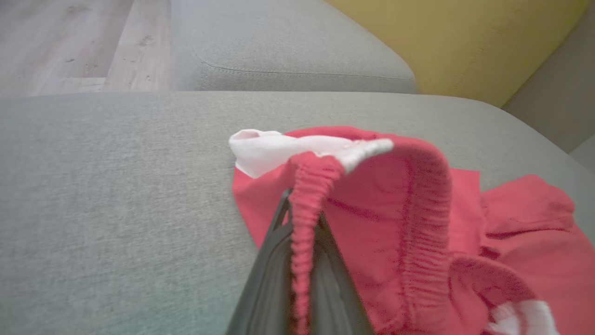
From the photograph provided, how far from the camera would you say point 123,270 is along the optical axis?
0.112 metres

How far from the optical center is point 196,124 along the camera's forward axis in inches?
7.94

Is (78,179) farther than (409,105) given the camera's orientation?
No

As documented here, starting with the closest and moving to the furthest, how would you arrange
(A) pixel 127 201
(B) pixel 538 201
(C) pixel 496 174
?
1. (A) pixel 127 201
2. (B) pixel 538 201
3. (C) pixel 496 174

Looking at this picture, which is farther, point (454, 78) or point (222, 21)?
point (454, 78)

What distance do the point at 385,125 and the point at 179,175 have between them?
221 millimetres

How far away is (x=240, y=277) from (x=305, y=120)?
169 millimetres

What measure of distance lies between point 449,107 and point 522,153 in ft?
0.402

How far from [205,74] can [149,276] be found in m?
0.365

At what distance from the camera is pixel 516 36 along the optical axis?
1.545 ft

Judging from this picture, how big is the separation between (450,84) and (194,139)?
2.085ft

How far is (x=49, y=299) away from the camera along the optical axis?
97 mm

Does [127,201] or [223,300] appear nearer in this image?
[223,300]

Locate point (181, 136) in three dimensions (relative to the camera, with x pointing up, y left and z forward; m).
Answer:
(0.034, 0.096, 0.186)

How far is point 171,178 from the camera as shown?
15.4 cm

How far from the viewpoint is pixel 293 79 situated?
0.426 meters

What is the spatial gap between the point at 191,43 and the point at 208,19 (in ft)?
0.315

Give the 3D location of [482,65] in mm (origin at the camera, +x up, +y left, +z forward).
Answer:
(265, -435, 516)

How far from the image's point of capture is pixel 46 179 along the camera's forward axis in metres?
0.135

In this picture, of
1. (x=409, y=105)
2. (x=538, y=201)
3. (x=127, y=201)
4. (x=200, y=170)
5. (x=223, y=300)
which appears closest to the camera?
(x=223, y=300)

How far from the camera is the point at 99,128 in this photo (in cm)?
17.5

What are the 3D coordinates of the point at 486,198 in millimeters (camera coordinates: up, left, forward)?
(-18, -169, 198)

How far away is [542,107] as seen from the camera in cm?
60.3
